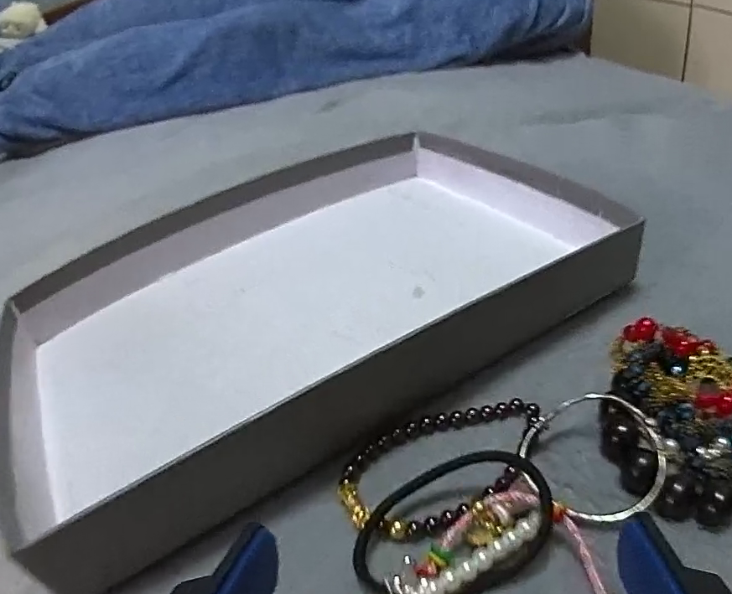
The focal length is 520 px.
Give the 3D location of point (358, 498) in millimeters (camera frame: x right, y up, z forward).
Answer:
(-3, -63, 154)

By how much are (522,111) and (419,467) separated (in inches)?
20.62

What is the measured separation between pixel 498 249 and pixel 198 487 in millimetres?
204

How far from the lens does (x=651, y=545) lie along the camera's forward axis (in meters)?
0.083

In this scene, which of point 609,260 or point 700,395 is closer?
point 700,395

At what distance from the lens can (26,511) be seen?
0.460ft

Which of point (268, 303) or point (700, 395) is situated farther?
point (268, 303)

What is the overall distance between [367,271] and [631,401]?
15.2cm

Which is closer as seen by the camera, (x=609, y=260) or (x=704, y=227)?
(x=609, y=260)

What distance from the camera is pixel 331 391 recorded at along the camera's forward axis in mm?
154

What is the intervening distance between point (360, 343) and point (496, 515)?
4.22 inches

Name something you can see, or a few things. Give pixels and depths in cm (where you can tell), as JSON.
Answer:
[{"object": "black band", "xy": [423, 481]}, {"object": "blue blanket", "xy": [282, 30], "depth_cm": 87.4}, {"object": "shallow grey tray", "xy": [30, 441], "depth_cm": 18.3}]

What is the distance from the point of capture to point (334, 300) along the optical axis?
0.254 m

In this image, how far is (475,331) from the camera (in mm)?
182

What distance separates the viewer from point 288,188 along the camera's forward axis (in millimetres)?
328

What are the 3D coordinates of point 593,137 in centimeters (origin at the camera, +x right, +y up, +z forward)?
(22.3, 17.2, 47.7)

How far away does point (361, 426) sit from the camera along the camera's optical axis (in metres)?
0.169

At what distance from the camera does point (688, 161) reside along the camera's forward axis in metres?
0.416
